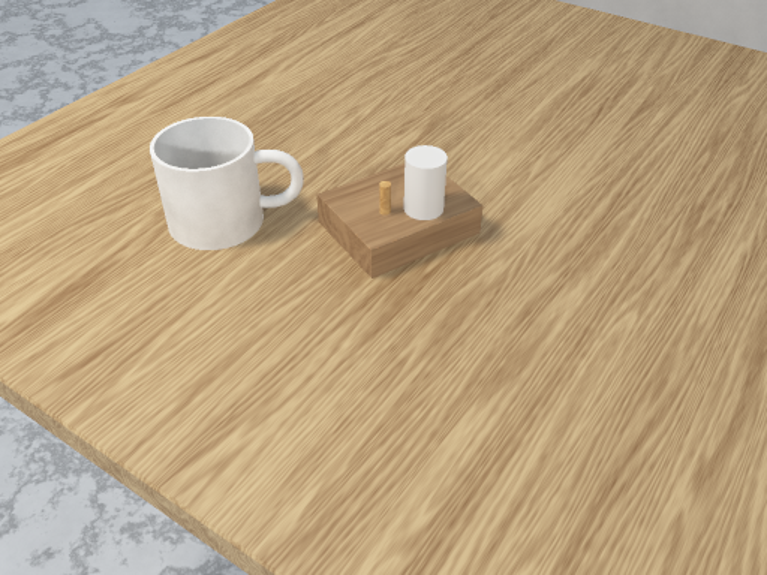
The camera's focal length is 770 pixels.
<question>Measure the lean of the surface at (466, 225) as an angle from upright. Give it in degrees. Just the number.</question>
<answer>0</answer>
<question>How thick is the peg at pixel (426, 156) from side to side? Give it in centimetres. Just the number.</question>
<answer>3.2</answer>
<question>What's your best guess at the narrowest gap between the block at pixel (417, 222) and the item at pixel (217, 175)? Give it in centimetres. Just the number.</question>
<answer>1.3</answer>
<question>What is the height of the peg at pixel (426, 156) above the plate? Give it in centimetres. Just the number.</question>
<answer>4.8</answer>
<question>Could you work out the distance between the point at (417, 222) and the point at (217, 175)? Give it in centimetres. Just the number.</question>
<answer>15.5</answer>
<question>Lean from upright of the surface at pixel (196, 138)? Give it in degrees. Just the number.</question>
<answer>0</answer>
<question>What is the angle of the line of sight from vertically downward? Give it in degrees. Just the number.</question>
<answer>47</answer>
